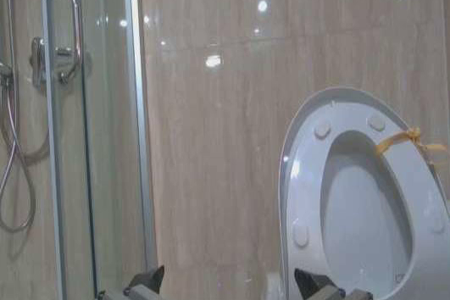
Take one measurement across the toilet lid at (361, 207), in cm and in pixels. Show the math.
True size ≈ 35.5 cm
Edges: (279, 212), (444, 203)
Size in pixels = sqrt((444 - 279)^2 + (212 - 203)^2) = 165 px
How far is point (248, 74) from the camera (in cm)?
94.2
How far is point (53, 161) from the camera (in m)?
0.492
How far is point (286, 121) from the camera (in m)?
0.928
